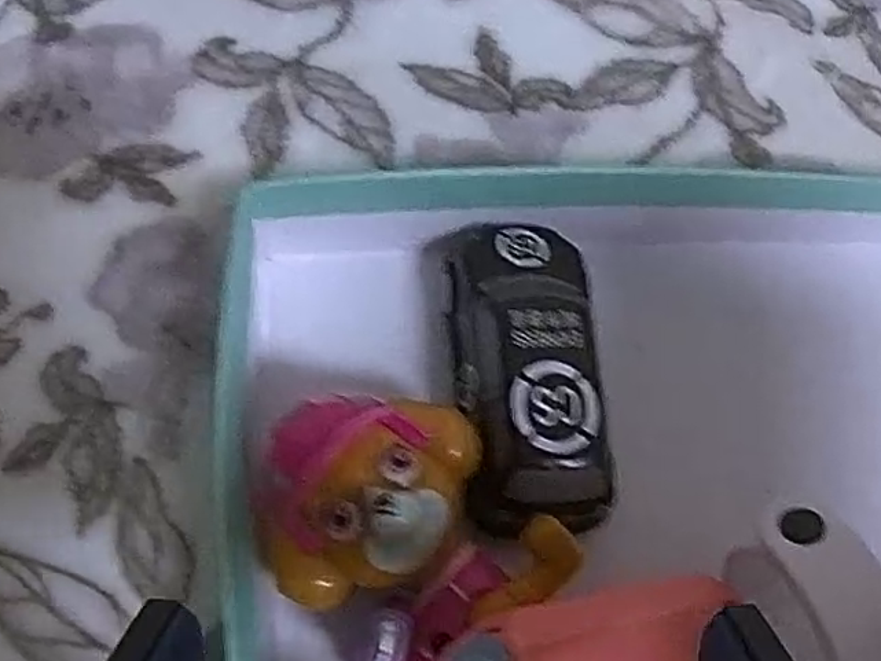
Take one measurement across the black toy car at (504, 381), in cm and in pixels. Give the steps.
Real size ≈ 3.2 cm
Opposite edges: (452, 388), (598, 369)
Size in pixels = √((598 − 452)² + (388 − 369)²) = 147 px
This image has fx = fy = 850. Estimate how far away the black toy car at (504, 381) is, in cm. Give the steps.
Distance = focal length × real size / size in pixels = 850 × 3.2 / 147 = 18.5 cm
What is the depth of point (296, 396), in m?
0.192
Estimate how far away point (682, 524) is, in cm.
19.4
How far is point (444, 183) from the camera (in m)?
0.186
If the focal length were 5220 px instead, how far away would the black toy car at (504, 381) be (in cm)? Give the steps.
Distance = focal length × real size / size in pixels = 5220 × 3.2 / 147 = 113.6 cm
